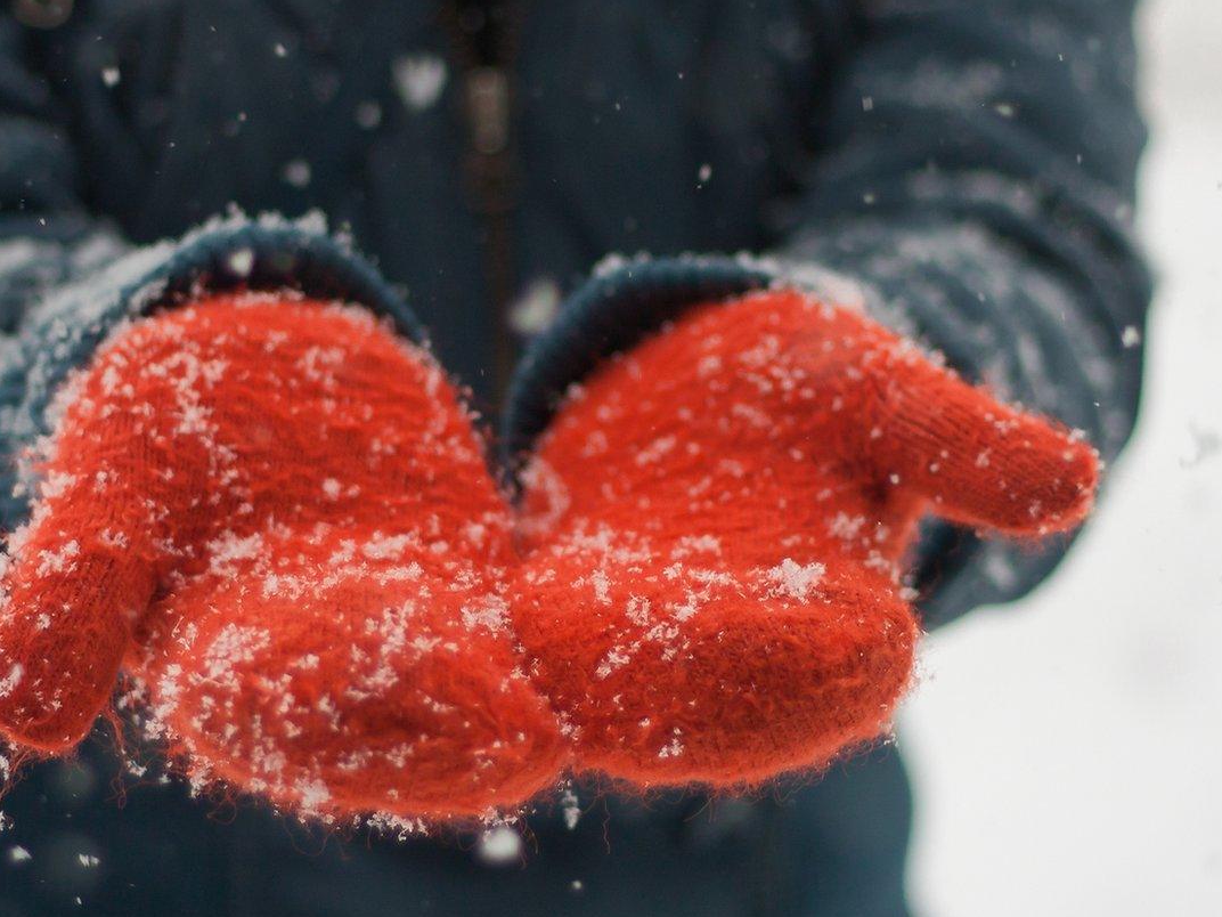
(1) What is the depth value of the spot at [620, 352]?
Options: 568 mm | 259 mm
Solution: 568 mm
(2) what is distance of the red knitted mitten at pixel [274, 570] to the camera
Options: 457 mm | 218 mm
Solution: 457 mm
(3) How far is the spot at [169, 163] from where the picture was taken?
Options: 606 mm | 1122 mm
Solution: 606 mm
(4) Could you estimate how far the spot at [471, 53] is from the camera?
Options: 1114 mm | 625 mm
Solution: 625 mm
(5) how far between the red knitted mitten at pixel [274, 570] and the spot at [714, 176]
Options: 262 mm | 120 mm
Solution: 262 mm
